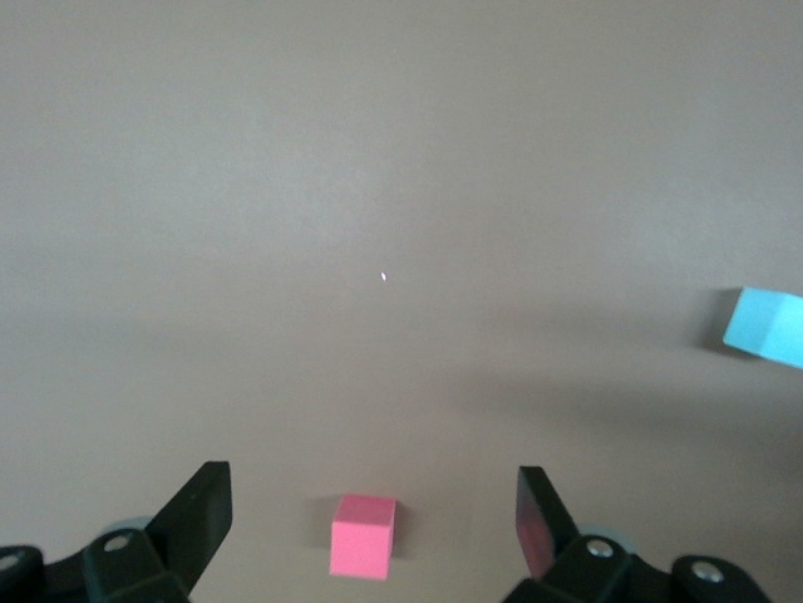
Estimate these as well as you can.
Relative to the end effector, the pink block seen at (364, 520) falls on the left.
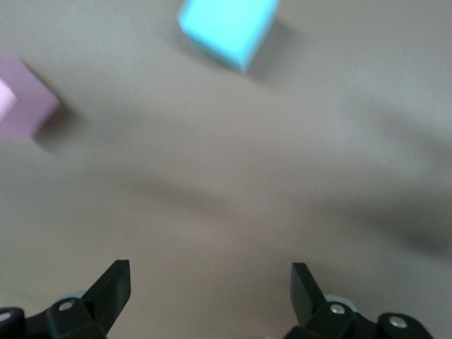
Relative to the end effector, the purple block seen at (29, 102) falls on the left.
